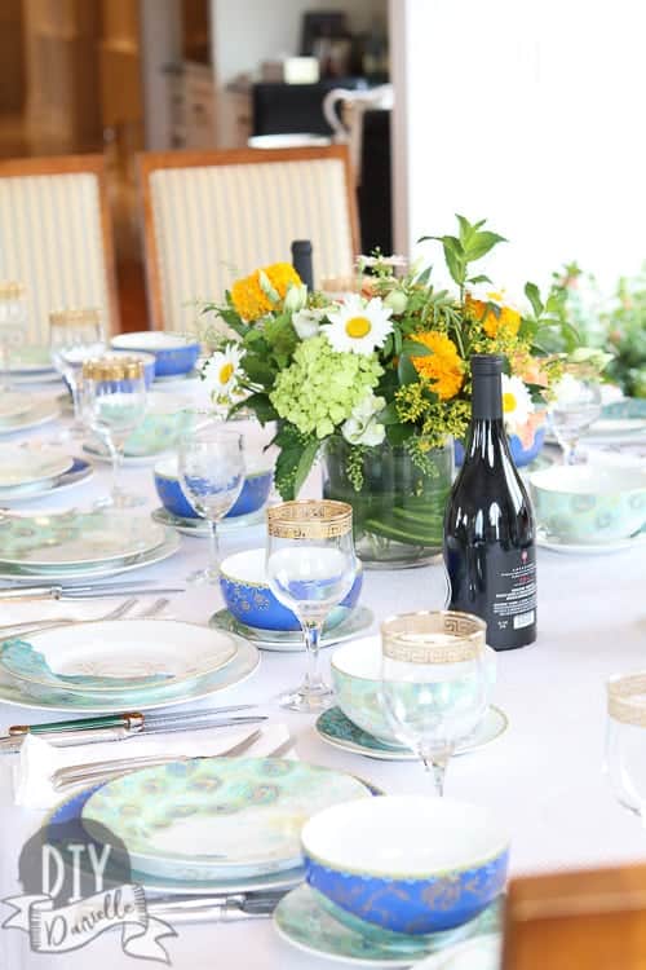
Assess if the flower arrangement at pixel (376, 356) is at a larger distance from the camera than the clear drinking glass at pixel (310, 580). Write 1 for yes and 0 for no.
1
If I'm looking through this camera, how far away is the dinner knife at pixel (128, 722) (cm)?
206.6
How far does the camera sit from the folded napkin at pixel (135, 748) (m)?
2.028
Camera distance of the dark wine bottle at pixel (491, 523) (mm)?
2238
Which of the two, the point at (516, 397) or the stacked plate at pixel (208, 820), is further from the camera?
point at (516, 397)
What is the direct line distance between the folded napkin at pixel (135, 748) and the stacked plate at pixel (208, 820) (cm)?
19.1
